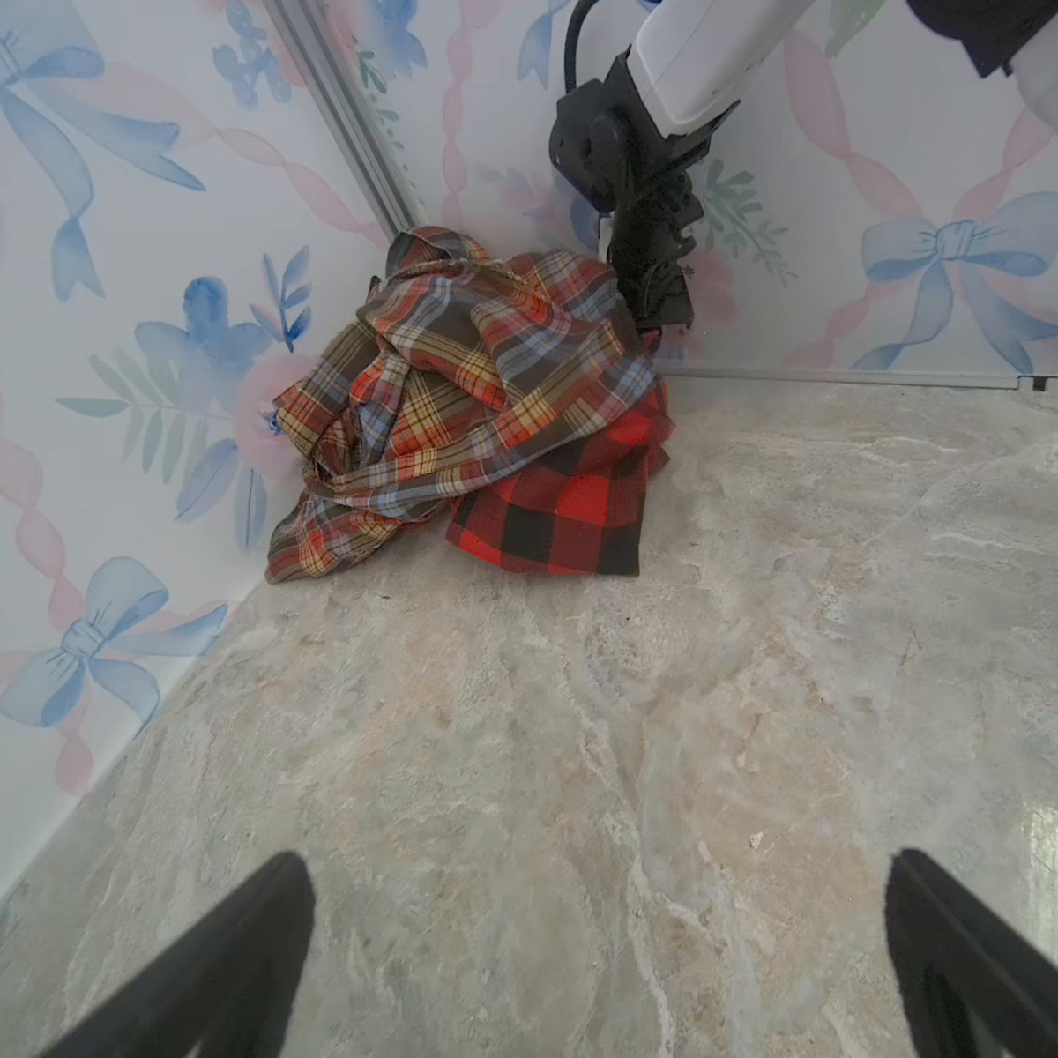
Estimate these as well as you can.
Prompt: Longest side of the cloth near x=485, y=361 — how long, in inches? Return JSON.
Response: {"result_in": 11.7}

